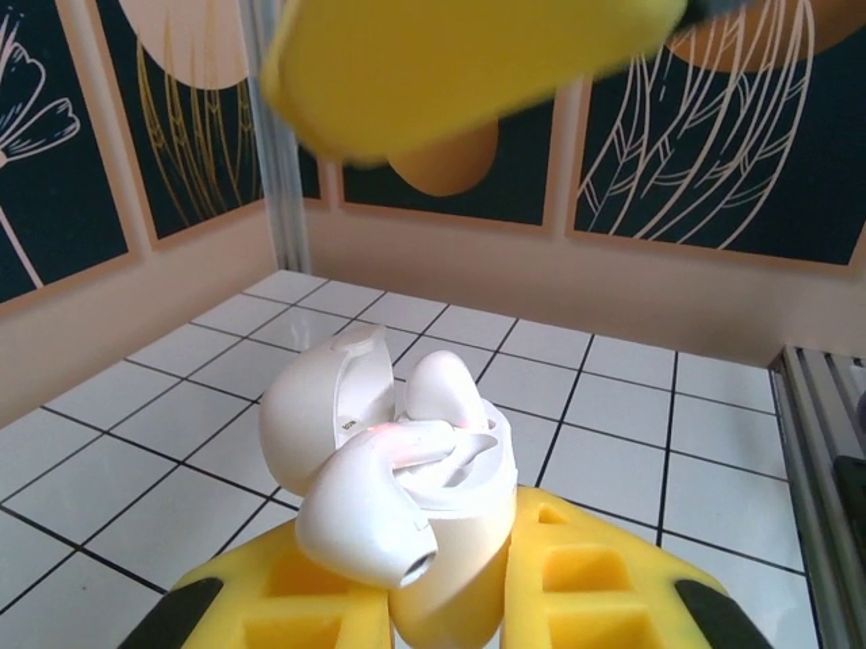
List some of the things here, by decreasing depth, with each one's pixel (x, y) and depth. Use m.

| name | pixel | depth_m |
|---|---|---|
| white wireless earbud | [440, 386] | 0.091 |
| white wireless earbud | [355, 521] | 0.059 |

